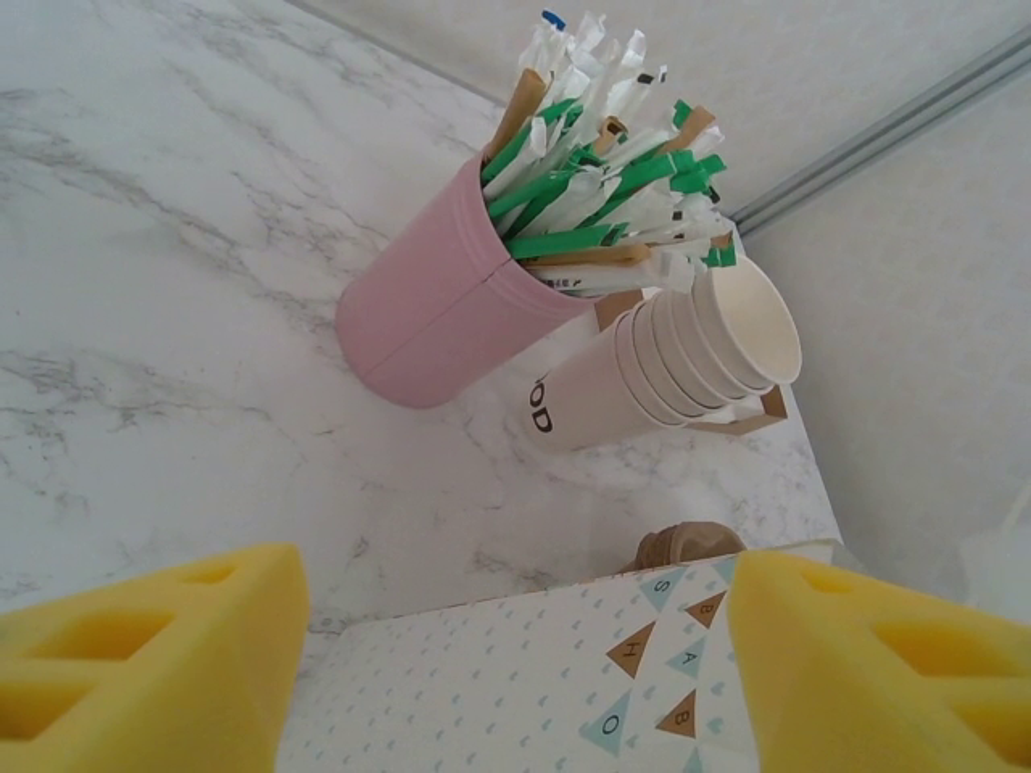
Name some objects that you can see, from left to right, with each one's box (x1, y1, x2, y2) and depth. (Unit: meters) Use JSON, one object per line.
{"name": "white patterned box", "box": [279, 557, 759, 773], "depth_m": 0.160}
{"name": "pink metal bucket", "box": [335, 156, 594, 407], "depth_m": 0.335}
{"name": "white paper cup", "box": [517, 325, 665, 451], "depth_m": 0.434}
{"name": "brown cardboard holder", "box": [596, 290, 788, 436], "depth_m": 0.591}
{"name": "white paper cup", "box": [612, 304, 688, 427], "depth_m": 0.398}
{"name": "white paper cup", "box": [631, 301, 707, 419], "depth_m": 0.385}
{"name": "white paper cup", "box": [641, 298, 728, 412], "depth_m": 0.374}
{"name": "white paper cup", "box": [656, 291, 759, 401], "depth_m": 0.370}
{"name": "white paper cup", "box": [691, 254, 801, 391], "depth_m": 0.370}

